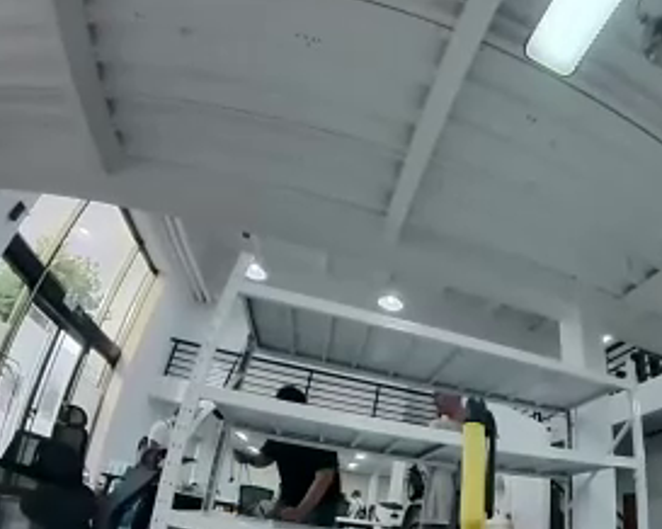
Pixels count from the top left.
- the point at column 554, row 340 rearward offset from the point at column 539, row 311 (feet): 7.3
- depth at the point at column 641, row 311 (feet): 7.1
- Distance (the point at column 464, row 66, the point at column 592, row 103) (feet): 2.0
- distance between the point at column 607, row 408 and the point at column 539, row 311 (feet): 2.8
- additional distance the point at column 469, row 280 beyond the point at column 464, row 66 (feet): 2.7
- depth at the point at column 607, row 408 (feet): 5.6
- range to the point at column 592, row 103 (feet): 4.6
